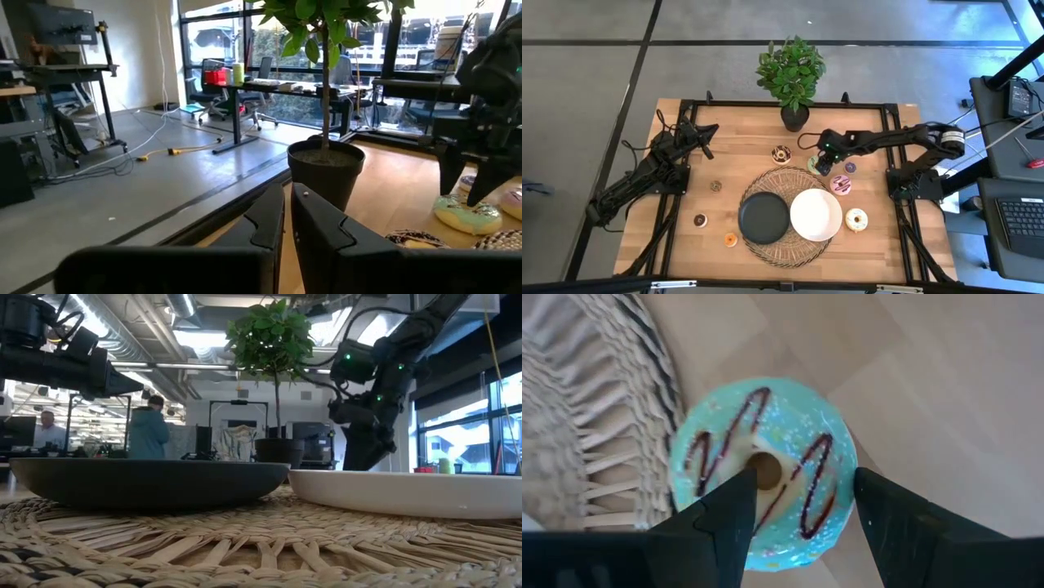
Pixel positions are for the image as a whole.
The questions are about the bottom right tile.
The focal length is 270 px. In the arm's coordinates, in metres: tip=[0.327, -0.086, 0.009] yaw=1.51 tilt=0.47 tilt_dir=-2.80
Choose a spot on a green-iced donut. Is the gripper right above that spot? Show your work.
Green-iced donut: at (718, 441)
Spot straight below the gripper: (808, 484)
Offset right in the picture ≈ -0.034 m
Offset up in the picture ≈ 0.017 m
Picture right, in the arm's axes = (cos(yaw), sin(yaw)) = (cos(1.51), sin(1.51)) = (0.061, 0.998)
Picture up, in the arm's axes = (-sin(yaw), cos(yaw)) = (-0.998, 0.061)
Move = offset right × picture right + offset up × picture up = -0.034 × (0.061, 0.998) + 0.017 × (-0.998, 0.061) = (-0.019, -0.033) m
New position = tip + move = (0.327, -0.086) + (-0.019, -0.033) = (0.308, -0.119) m
Distance to move = √((-0.019)² + (-0.033)²) = 0.038 m
Lined up (within 0.02 m)? 0.038 ≥ 0.02, so no
